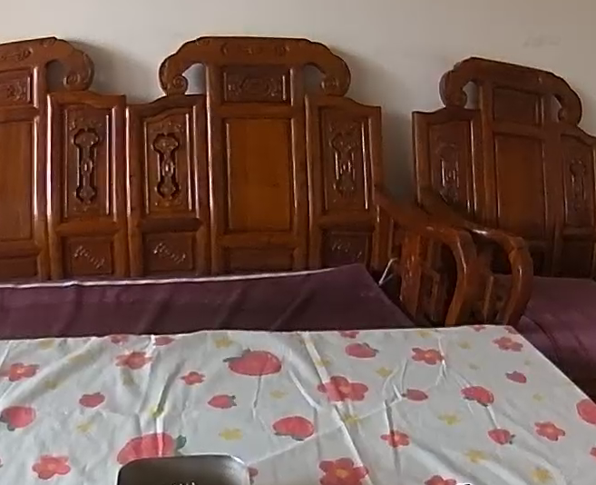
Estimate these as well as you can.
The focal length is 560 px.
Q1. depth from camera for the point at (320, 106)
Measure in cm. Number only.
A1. 153.1

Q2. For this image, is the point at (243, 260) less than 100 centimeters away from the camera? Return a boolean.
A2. False

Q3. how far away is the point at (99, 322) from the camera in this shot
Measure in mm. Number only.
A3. 1149

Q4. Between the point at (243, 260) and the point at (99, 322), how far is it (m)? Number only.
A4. 0.476

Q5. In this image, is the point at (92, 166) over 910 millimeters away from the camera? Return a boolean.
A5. True

